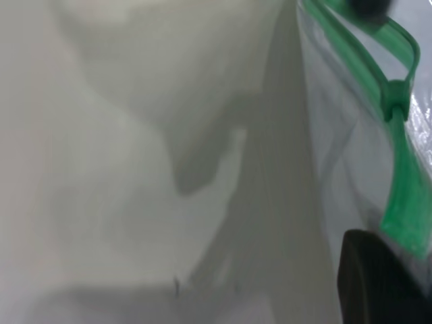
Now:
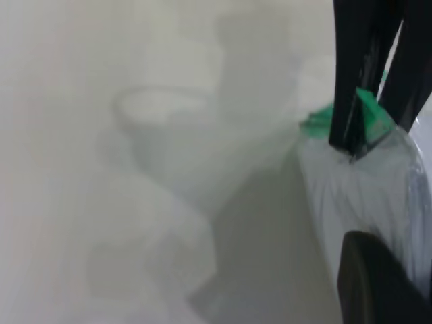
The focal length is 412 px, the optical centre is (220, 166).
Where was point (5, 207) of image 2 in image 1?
out of view
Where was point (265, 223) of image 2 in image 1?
[222, 137]
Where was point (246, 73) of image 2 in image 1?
out of view
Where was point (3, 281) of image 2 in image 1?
out of view
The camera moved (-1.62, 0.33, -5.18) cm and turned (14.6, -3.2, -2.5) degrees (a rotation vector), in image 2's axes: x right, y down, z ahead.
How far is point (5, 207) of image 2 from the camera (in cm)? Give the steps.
Same point in image 1: out of view, so can't triangulate
Estimated depth ≈ 24.9 cm
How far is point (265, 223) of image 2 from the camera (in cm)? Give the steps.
Same point in image 1: (222, 137)
Lens distortion: small
Corrected for the turn = (222, 137) rotated by (-14.6, 3.2, 2.5) degrees = (244, 244)
Shift in x = 244 − 265 = -21 px
Pixels from centre = 244 − 220 = 24 px
Depth = (focal length × move right − pixels from centre × move ahead) ÷ shift = (412 × (-1.62) − 24 × (-5.18)) ÷ (-21) = (-667.44 − (-124.32)) ÷ (-21) = -543.12 ÷ (-21) = 25.9 cm
